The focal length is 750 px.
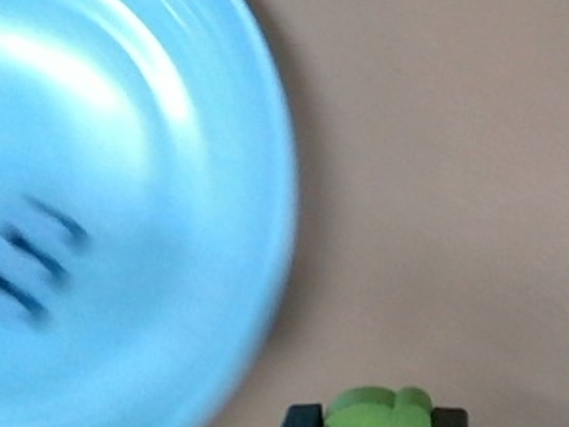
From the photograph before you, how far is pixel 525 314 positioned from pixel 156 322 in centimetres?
11.5

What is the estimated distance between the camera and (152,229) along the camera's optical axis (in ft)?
0.79

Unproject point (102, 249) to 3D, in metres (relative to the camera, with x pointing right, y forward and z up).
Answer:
(-0.054, 0.242, -0.011)

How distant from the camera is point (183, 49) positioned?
0.23 meters

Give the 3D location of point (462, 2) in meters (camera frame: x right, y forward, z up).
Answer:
(0.056, 0.227, 0.066)

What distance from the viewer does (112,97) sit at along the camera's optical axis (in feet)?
0.79

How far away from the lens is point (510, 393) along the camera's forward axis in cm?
23.3

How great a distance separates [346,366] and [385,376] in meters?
0.01

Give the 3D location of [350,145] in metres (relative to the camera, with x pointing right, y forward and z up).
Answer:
(0.021, 0.235, 0.021)

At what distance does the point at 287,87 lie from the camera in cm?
23.6

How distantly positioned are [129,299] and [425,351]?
9.3 centimetres

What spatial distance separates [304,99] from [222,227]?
0.05 m

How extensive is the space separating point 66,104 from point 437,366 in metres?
0.14

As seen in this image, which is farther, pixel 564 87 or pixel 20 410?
pixel 20 410

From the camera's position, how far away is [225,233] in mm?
231

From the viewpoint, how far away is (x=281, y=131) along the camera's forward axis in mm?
214

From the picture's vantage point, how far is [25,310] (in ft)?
0.80

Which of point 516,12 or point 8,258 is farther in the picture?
point 8,258

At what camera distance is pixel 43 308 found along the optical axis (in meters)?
0.25

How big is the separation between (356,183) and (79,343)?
9.8 centimetres
